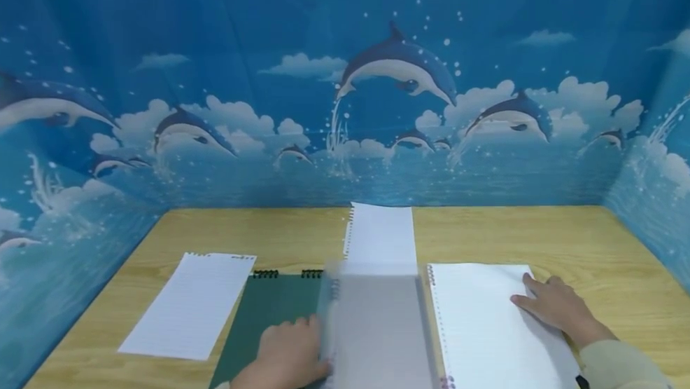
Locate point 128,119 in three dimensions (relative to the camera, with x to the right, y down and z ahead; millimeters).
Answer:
(-369, -143, 581)

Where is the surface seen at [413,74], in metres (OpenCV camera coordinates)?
(0.109, -0.210, 0.512)

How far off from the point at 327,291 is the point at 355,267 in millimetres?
74

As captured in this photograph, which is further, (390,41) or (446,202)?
(446,202)

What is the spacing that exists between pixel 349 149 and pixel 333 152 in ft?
0.105

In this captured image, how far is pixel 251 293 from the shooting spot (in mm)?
583

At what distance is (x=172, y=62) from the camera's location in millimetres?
526

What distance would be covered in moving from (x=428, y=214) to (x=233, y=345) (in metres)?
0.456

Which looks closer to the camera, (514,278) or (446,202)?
(514,278)

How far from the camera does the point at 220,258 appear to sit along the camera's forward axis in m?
0.648

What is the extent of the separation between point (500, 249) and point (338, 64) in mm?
475

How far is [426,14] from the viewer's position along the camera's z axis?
44.9 cm

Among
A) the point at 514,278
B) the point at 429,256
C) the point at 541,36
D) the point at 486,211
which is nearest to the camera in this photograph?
the point at 541,36

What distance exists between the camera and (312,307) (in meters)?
0.546

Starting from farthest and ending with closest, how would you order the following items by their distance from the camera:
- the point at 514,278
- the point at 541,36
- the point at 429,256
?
the point at 429,256, the point at 514,278, the point at 541,36

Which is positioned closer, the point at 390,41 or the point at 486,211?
the point at 390,41

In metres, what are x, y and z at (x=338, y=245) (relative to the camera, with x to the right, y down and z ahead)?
(-0.011, 0.111, 0.666)

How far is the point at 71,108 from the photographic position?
1.813 feet

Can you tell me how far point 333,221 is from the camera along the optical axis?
2.393ft

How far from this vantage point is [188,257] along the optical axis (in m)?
0.658

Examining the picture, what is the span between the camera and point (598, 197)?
69.8cm

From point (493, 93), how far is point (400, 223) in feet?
1.097

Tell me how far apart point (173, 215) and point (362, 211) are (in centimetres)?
42.8
